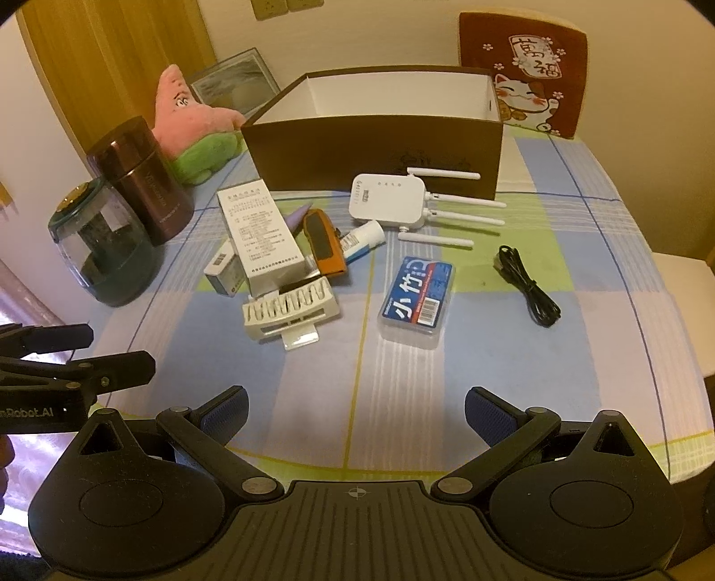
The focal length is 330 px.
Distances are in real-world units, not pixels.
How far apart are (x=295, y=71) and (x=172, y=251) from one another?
1.890 ft

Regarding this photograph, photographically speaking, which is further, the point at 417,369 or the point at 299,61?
the point at 299,61

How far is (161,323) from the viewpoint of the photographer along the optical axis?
36.6 cm

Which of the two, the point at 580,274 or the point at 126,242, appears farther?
the point at 126,242

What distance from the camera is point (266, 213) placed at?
346mm

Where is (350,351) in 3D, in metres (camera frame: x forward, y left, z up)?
(0.305, 0.005, -0.039)

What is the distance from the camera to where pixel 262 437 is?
0.268m

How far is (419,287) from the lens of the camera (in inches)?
11.70

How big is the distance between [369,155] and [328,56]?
500 millimetres

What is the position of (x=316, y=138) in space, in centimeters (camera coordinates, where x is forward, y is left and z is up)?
(38.5, 4.9, 21.6)

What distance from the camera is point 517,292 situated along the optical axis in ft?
1.025

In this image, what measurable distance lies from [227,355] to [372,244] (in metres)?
0.197

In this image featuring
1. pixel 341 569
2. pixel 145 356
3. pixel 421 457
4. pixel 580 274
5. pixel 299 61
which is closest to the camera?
pixel 341 569

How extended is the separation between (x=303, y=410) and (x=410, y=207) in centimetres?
24.2

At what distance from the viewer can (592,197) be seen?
379mm

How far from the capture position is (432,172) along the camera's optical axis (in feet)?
1.200

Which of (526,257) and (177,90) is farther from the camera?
(177,90)

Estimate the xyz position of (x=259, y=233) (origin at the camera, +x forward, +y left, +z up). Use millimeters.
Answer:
(330, 99, 77)

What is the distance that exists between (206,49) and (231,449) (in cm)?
88.2

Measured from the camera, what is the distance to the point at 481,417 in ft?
0.382

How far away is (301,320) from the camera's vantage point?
1.002 ft

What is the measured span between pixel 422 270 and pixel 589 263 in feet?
0.688

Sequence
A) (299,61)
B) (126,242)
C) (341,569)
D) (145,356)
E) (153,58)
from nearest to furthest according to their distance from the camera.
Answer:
(341,569), (145,356), (126,242), (153,58), (299,61)
